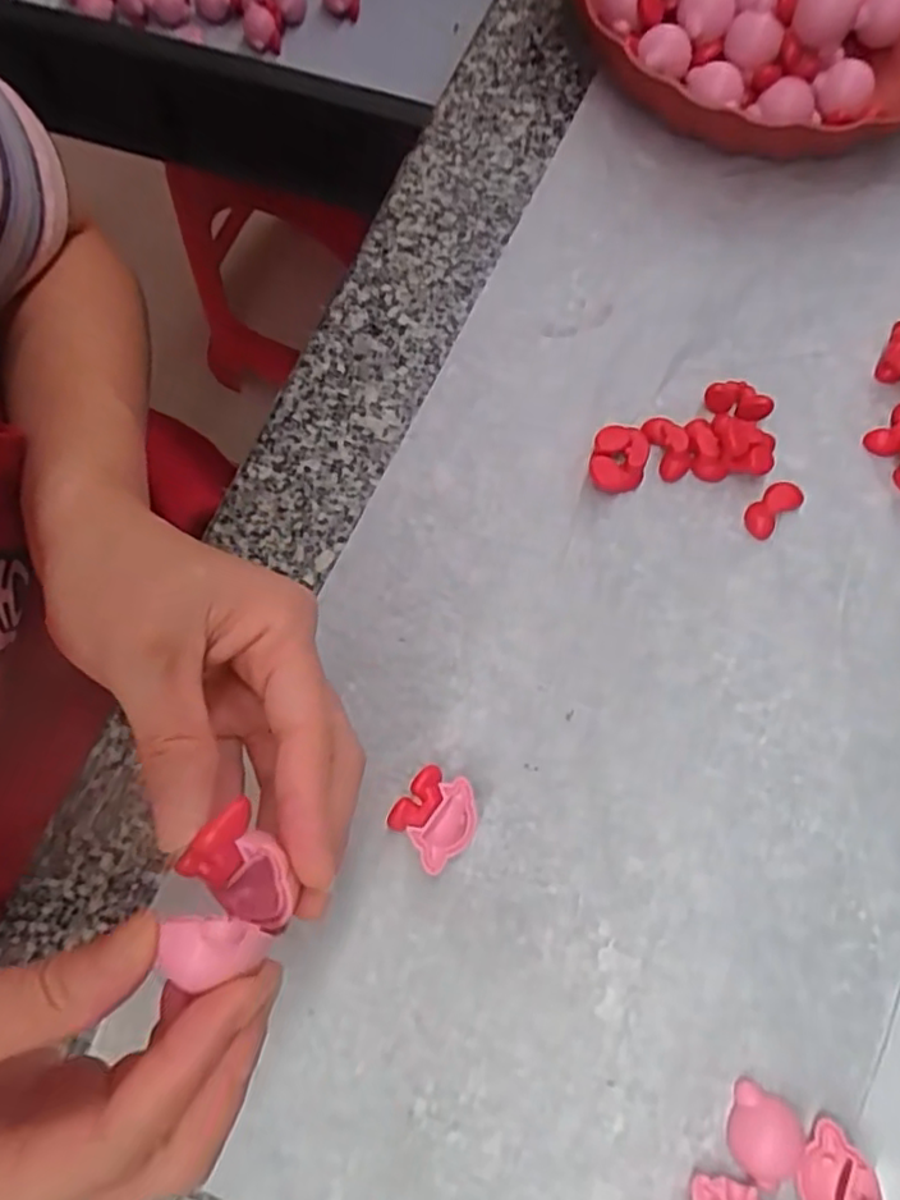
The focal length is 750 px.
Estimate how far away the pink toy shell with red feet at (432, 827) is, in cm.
31.7
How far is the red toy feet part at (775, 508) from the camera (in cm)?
35.3
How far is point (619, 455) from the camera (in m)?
0.34
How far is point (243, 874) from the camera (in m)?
0.20
